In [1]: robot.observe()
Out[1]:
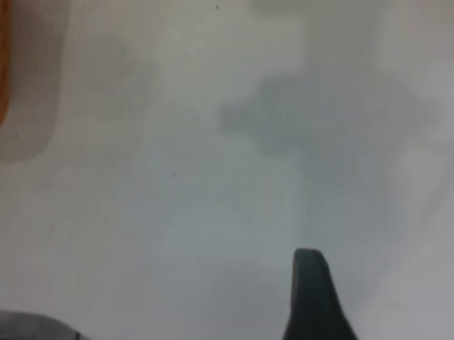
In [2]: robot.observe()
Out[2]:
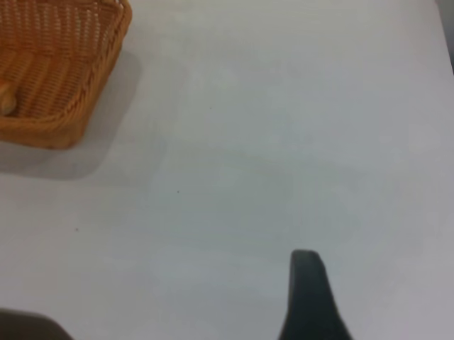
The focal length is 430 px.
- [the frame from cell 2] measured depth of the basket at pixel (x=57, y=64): 20.9 inches
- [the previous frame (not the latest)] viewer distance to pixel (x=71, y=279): 14.2 inches
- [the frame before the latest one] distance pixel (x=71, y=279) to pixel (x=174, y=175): 5.1 inches
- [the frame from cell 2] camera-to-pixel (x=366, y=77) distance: 22.9 inches
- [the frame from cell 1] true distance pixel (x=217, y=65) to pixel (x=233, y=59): 0.4 inches
